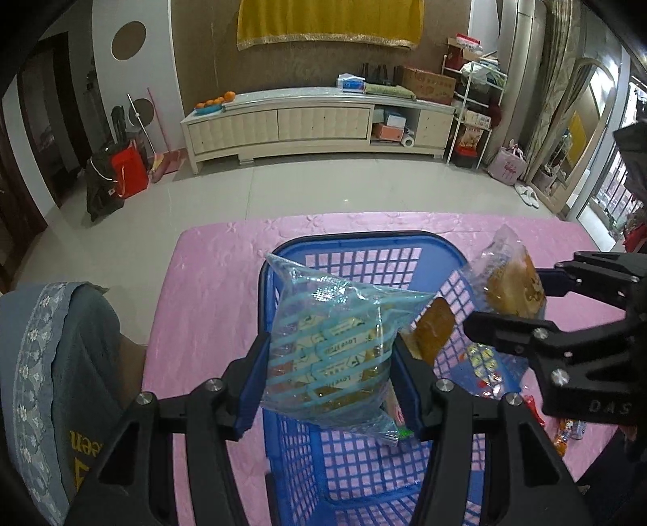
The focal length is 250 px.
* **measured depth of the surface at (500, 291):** 4 inches
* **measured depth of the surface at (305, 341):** 4 inches
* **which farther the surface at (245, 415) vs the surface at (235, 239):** the surface at (235, 239)
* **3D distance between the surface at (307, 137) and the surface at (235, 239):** 43 inches
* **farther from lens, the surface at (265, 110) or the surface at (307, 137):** the surface at (307, 137)
